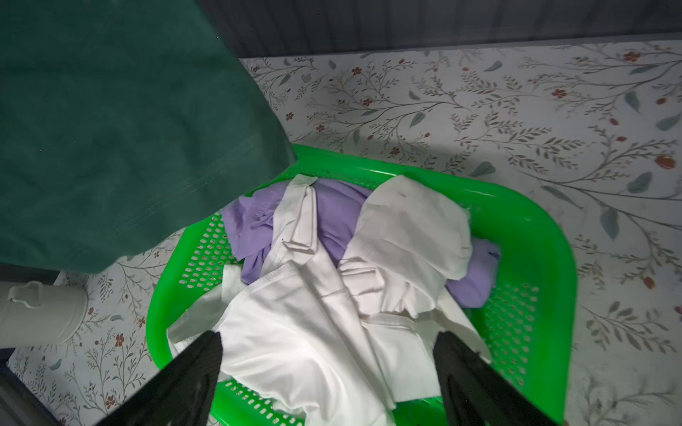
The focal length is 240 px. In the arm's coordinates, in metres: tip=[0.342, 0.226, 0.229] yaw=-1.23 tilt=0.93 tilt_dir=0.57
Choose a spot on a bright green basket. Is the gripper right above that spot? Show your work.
Bright green basket: pixel (524, 320)
Going straight down, the gripper lands at: (373, 333)
Gap right in the picture ≈ 0.122 m
Gap up in the picture ≈ 0.009 m
Picture right, in the arm's axes = (cos(yaw), sin(yaw)) = (cos(-1.23), sin(-1.23)) = (0.334, -0.942)
Picture up, in the arm's axes = (-sin(yaw), cos(yaw)) = (0.942, 0.334)
Move = gap right × picture right + gap up × picture up = 0.122 × (0.334, -0.942) + 0.009 × (0.942, 0.334) = (0.049, -0.112) m
Goal = tip + move = (0.342, 0.226) + (0.049, -0.112) = (0.391, 0.114) m
Length of the move = √(0.049² + (-0.112)²) = 0.122 m
Lined up (within 0.02 m)? 0.122 ≥ 0.02, so no
